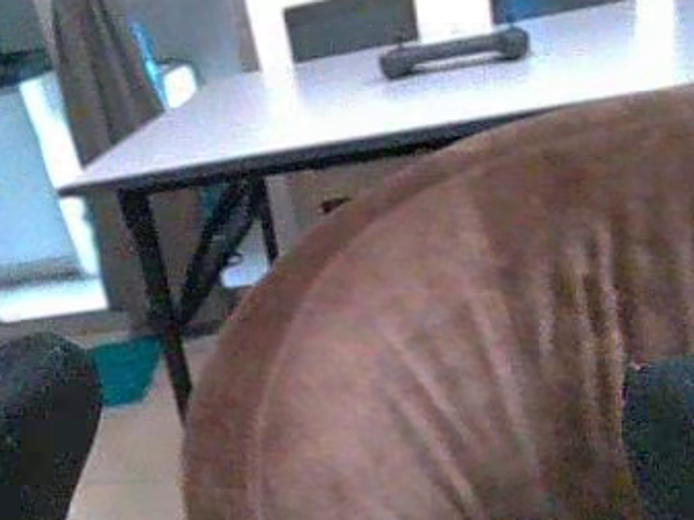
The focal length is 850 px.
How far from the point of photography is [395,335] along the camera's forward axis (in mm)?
683

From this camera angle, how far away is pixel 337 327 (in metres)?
0.667

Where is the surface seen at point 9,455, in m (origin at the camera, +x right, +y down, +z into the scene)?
(-0.030, 0.017, 0.071)

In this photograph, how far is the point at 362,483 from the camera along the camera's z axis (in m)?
0.645

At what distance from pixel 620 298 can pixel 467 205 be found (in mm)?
145

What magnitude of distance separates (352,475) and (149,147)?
0.553 metres

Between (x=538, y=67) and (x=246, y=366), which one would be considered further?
(x=538, y=67)

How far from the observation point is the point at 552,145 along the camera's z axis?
741mm

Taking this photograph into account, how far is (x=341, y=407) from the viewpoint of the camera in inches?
25.45

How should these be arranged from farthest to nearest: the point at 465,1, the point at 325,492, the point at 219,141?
1. the point at 465,1
2. the point at 219,141
3. the point at 325,492

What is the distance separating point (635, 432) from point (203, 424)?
22.17 inches

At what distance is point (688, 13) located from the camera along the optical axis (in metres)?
1.128

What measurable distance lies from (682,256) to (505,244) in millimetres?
137

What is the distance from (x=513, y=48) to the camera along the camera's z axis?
1081 millimetres

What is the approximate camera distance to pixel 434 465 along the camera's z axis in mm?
684

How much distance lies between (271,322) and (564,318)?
9.44 inches

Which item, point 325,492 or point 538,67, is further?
point 538,67

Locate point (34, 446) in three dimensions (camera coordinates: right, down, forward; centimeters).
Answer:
(-2.9, 1.8, 7.7)

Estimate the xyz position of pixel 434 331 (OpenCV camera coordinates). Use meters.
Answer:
(0.071, 0.059, 0.695)

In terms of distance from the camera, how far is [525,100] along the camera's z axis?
87.2 centimetres

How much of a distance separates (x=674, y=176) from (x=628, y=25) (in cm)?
51.0

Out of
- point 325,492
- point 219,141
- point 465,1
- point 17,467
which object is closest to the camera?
point 17,467
